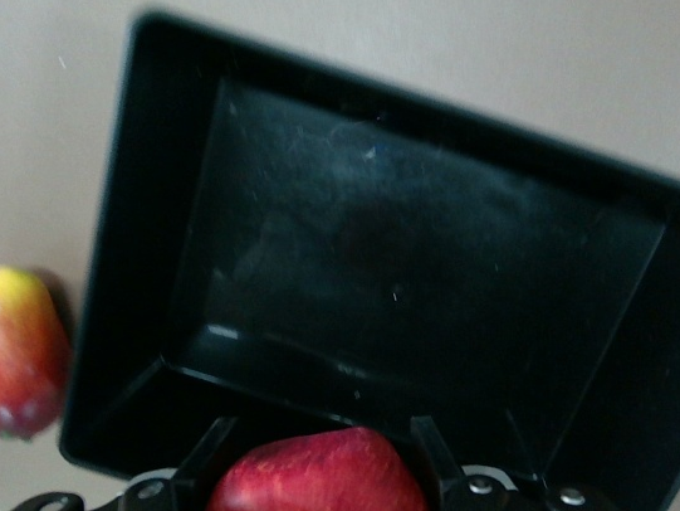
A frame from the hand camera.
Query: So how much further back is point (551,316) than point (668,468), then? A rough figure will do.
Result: ~7 cm
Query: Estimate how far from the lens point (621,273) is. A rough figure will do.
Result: ~32 cm
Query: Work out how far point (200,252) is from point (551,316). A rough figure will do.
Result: ~25 cm
